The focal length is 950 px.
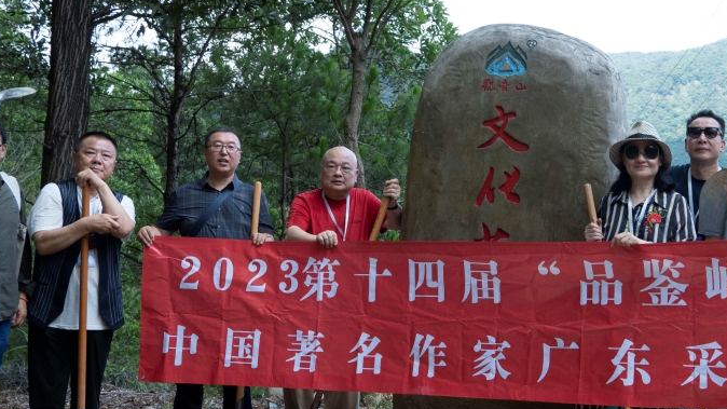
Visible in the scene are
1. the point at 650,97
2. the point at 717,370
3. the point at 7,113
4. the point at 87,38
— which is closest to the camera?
the point at 717,370

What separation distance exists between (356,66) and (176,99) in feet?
17.1

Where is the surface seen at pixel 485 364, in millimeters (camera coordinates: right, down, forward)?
(586, 762, 4522)

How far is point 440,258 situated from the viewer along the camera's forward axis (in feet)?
15.2

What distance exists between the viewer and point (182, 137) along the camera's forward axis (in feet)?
44.7

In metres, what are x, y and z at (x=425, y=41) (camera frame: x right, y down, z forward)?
(1.11, -2.89, 16.79)

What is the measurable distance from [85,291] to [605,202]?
2482mm

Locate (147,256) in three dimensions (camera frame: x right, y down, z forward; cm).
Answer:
(-107, 26, 493)

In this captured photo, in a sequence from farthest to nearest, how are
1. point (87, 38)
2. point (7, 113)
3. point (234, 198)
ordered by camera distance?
1. point (7, 113)
2. point (87, 38)
3. point (234, 198)

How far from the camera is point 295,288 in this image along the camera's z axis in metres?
4.85

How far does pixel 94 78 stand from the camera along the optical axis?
1411cm

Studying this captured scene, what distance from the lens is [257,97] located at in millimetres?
13168

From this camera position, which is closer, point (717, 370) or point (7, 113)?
point (717, 370)

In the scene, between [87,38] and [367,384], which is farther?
[87,38]

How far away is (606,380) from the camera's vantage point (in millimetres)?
4261

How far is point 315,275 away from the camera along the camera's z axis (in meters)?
4.84

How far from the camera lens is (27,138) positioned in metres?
17.1

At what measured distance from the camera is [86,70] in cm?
752

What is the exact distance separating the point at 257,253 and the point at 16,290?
1106mm

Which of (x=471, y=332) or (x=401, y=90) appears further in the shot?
(x=401, y=90)

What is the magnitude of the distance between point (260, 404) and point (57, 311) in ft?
10.6

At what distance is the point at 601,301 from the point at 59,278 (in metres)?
2.53

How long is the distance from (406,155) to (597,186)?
8.66 m
